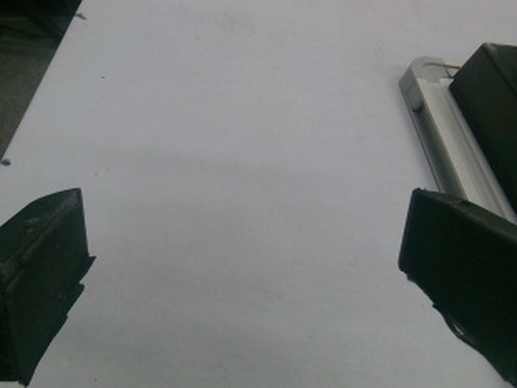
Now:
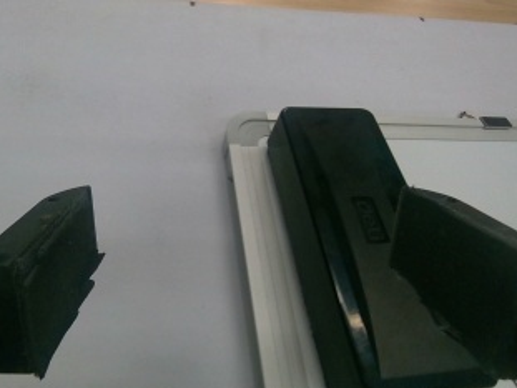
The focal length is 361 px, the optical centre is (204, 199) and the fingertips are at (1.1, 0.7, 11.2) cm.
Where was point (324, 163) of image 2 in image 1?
out of view
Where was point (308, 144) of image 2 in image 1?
[514, 70]
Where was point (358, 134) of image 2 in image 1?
out of view
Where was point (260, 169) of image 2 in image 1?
[446, 100]
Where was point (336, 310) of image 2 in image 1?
out of view
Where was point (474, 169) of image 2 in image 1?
out of view
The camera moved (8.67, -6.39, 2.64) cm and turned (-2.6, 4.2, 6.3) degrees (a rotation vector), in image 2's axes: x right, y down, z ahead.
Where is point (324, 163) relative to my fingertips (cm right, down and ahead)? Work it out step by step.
In image 1: out of view, so can't triangulate
Estimated depth ≈ 15.4 cm
Right of the camera = (x - centre x) · depth / focal length = (324 - 204) · 15.4 / 361 = 5.1 cm
Down from the camera = (y - centre y) · depth / focal length = (163 - 199) · 15.4 / 361 = -1.5 cm
From the fingertips = (right, down, depth) - fingertips = (5.1, -1.5, 15.4) - (1.1, 0.7, 11.2) = (4.0, -2.2, 4.2) cm
Between the fingers? no
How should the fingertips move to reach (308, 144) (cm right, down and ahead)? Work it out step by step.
In image 1: (514, 70)
Lens distortion: small
With the camera's turn undone = (514, 70) rotated by (2.6, -4.2, -6.3) degrees = (460, 28)
Shift in x = 460 - 308 = 152 px
Pixels from centre = 460 - 204 = 256 px
Depth = (focal length · move right - pixels from centre · move ahead) / shift = (361 · 8.67 - 256 · 2.64) / 152 = (3129.87 - 675.84) / 152 = 2454.03 / 152 = 16.1 cm
Right of the camera = (x - centre x) · depth / focal length = (308 - 204) · 16.1 / 361 = 4.6 cm
Down from the camera = (y - centre y) · depth / focal length = (144 - 199) · 16.1 / 361 = -2.5 cm
From the fingertips = (right, down, depth) - fingertips = (4.6, -2.5, 16.1) - (1.1, 0.7, 11.2) = (3.5, -3.2, 4.9) cm
Between the fingers? no
